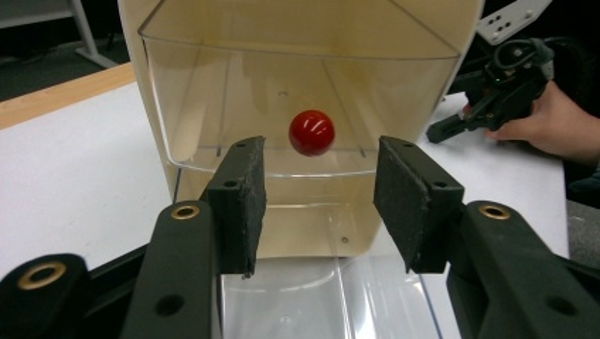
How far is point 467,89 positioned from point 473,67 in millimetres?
30

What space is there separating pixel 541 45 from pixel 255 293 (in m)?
0.334

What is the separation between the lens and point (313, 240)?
0.735 ft

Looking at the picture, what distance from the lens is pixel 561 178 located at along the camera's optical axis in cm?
34.2

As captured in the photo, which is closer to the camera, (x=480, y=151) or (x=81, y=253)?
(x=81, y=253)

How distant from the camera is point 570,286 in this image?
0.172 feet

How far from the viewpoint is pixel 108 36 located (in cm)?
179.3

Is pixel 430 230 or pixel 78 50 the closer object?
pixel 430 230

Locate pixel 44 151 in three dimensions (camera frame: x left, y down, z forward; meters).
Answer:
(0.238, -0.017, 0.283)

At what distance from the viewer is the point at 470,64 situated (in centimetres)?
37.9

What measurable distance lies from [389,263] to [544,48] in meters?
0.251

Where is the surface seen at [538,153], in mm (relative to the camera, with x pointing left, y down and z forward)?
(-293, -20, 375)

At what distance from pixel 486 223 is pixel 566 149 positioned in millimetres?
375

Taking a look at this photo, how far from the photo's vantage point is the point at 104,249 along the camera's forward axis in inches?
8.62

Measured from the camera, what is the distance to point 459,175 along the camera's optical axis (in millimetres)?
325

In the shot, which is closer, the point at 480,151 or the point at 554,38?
the point at 554,38

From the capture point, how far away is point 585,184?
0.347 meters
